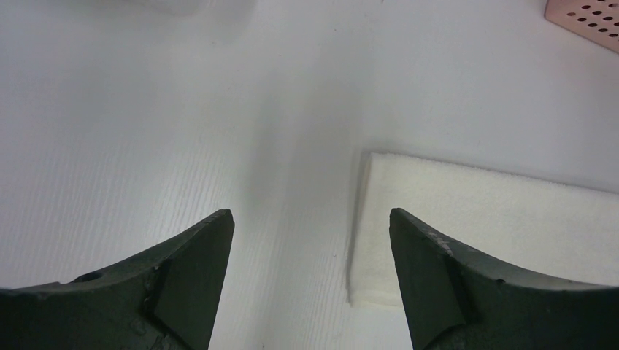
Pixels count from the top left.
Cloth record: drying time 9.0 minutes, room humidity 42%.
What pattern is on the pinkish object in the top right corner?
Small dark holes or dots

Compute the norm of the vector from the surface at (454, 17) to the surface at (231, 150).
That's roughly 0.276 metres.

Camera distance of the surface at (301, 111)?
0.307 metres.

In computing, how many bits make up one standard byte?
Eight bits

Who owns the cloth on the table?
Can't tell from the photo

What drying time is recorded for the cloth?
The recorded drying time is 9.0 minutes.

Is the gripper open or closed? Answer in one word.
Open

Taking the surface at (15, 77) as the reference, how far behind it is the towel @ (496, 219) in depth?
My estimate is 0.078 metres.

